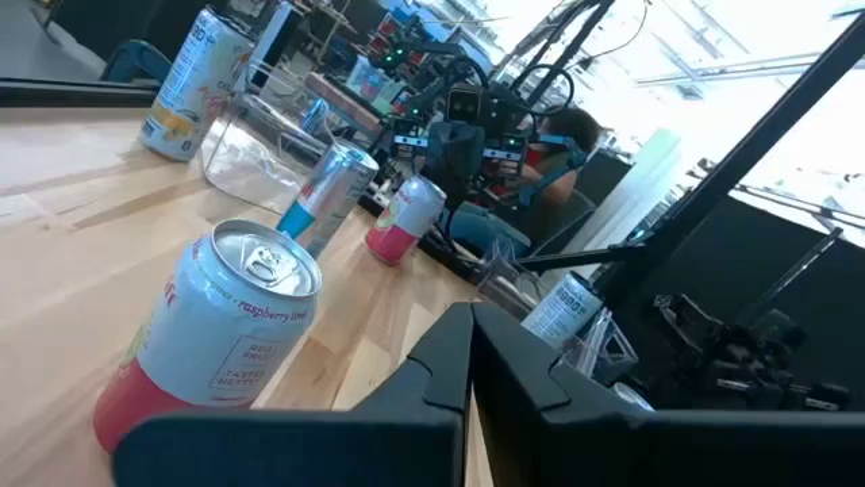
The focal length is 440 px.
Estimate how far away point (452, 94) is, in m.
0.579
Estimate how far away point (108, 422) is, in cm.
20.5
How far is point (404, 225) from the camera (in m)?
0.592
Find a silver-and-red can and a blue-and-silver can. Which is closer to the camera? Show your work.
Silver-and-red can: pixel (410, 215), depth: about 58.8 cm
Blue-and-silver can: pixel (346, 168), depth: about 40.3 cm
Depths: 40.3 < 58.8
Answer: blue-and-silver can
